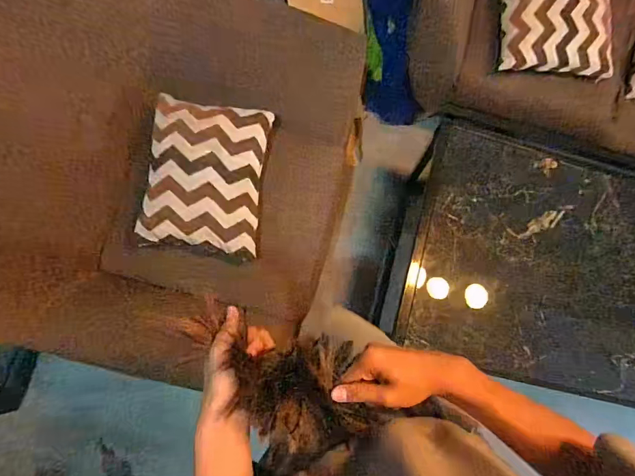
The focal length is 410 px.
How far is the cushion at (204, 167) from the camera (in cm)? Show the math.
Opposite edges: (217, 105), (194, 248)
Actual size ≈ 33.5 cm
Size in pixels = sqrt((217 - 194)^2 + (248 - 105)^2) = 145 px
Distance from the camera = focal length * actual size / size in pixels = 410 * 33.5 / 145 = 94.7 cm
